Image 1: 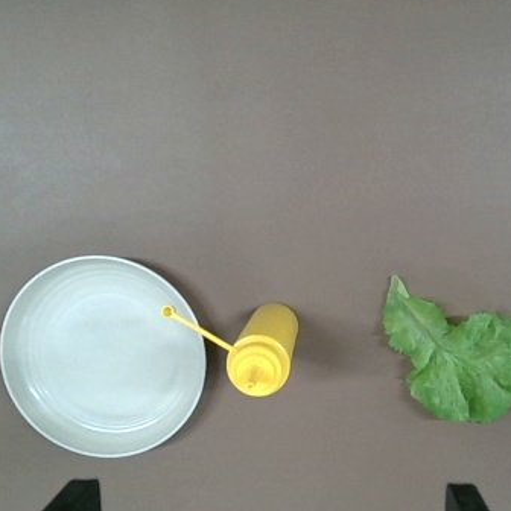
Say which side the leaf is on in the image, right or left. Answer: right
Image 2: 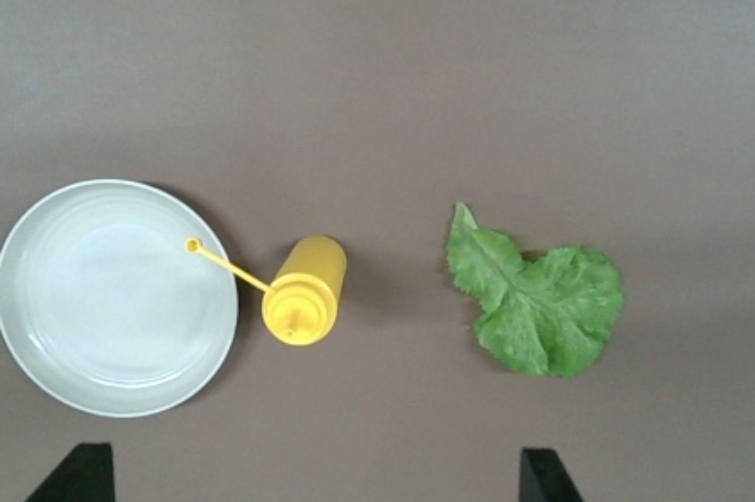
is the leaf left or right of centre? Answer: right
